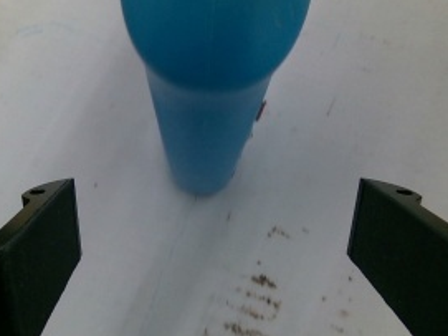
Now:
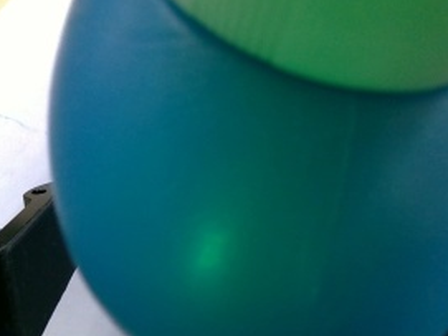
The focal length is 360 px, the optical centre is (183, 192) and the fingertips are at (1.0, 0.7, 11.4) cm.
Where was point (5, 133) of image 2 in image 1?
[58, 37]
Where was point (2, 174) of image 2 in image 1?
[60, 69]
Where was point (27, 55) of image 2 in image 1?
out of view
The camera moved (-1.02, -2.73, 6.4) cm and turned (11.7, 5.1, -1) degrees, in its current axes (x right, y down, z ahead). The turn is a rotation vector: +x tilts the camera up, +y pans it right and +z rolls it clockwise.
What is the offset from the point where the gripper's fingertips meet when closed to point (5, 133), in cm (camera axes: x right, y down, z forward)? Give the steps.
Match in image 1: (58, 37)
Lens distortion: small
With the camera's turn undone = (58, 37) rotated by (-11.7, -5.1, 1) degrees = (32, 112)
Shift in x = 32 - 5 = 27 px
Pixels from centre = 32 - 183 = -151 px
Depth = (focal length * move right - pixels from centre * move ahead) / shift = (360 * (-1.02) - (-151) * 6.4) / 27 = (-367.2 - (-966.4)) / 27 = 599.2 / 27 = 22.2 cm
Right of the camera = (x - centre x) * depth / focal length = (5 - 183) * 22.2 / 360 = -11.0 cm
Down from the camera = (y - centre y) * depth / focal length = (133 - 192) * 22.2 / 360 = -3.6 cm
Offset = (right, down, depth) - fingertips = (-11.0, -3.6, 22.2) - (1.0, 0.7, 11.4) = (-12.0, -4.3, 10.8) cm
Between the fingers? no
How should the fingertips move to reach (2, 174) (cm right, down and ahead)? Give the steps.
Match in image 1: (60, 69)
Lens distortion: small
With the camera's turn undone = (60, 69) rotated by (-11.7, -5.1, 1) degrees = (31, 142)
Shift in y = 142 - 174 = -32 px
Pixels from centre = 142 - 192 = -50 px
Depth = (focal length * move down - pixels from centre * move ahead) / shift = (360 * (-2.73) - (-50) * 6.4) / (-32) = (-982.8 - (-320)) / (-32) = -662.8 / (-32) = 20.7 cm
Right of the camera = (x - centre x) * depth / focal length = (2 - 183) * 20.7 / 360 = -10.4 cm
Down from the camera = (y - centre y) * depth / focal length = (174 - 192) * 20.7 / 360 = -1.0 cm
Offset = (right, down, depth) - fingertips = (-10.4, -1.0, 20.7) - (1.0, 0.7, 11.4) = (-11.4, -1.7, 9.3) cm
Between the fingers? no
